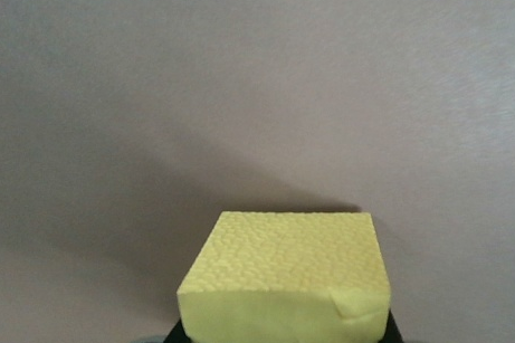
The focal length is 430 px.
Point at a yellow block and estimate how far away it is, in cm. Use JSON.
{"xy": [284, 293], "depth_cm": 12.1}
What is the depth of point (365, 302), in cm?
12.2
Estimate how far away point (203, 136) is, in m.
0.17
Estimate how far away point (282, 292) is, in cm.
12.0
